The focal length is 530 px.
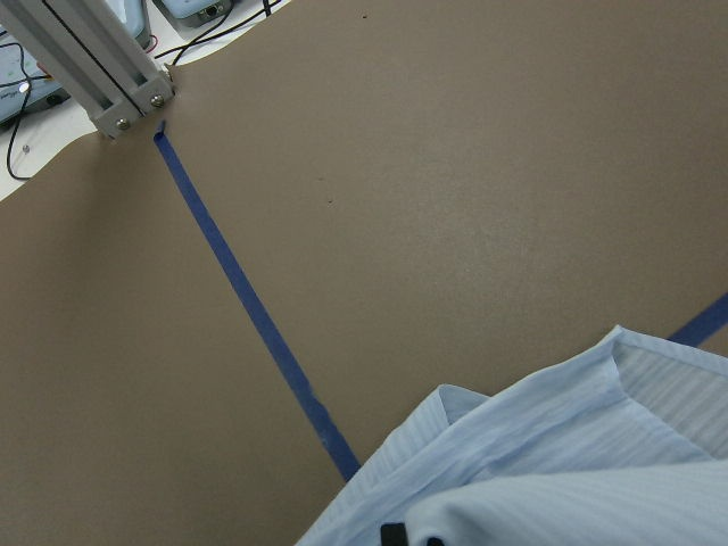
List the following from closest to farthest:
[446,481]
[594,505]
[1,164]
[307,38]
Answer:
[594,505]
[446,481]
[307,38]
[1,164]

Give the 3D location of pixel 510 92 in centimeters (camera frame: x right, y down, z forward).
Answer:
(9.1, -11.2, 32.9)

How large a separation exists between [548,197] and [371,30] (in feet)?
0.69

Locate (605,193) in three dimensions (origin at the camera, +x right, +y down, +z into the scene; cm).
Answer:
(12.6, -4.0, 27.5)

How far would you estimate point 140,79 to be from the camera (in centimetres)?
40.6

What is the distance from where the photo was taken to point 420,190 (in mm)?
313

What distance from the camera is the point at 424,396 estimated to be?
9.89 inches

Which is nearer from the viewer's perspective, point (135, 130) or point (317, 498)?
point (317, 498)

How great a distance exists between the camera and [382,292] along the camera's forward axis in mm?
286

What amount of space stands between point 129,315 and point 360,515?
19.9 cm

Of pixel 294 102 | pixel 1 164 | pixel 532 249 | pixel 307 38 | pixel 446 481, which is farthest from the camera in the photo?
pixel 1 164

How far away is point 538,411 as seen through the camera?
0.747 ft

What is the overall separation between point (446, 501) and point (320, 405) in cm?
10.1

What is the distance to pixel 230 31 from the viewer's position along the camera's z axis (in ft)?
2.13

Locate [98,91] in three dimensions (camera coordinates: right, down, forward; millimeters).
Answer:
(-201, -135, 395)

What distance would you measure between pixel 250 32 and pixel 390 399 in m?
0.35

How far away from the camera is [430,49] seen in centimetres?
37.1

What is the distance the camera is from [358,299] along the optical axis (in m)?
0.29

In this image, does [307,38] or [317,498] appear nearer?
[317,498]

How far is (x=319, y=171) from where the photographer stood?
34.6 centimetres

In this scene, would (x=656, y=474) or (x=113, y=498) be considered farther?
(x=113, y=498)

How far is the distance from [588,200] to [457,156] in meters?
0.08

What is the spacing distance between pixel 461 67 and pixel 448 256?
5.78 inches
